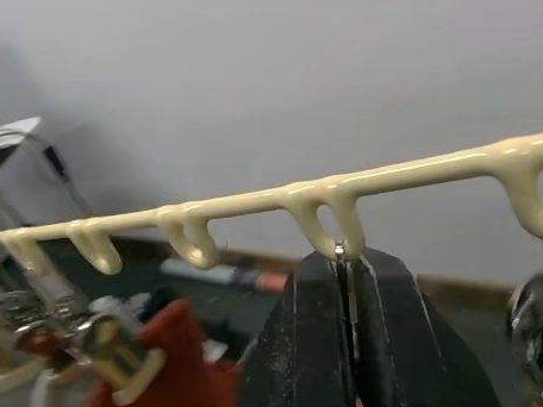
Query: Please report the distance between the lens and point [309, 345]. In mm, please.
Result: 65
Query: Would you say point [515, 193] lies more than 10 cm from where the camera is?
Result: no
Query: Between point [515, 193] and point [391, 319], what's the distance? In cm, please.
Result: 3.2
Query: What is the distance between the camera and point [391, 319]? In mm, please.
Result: 69
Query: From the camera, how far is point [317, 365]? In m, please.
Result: 0.062
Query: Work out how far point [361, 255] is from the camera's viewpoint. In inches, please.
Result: 3.4
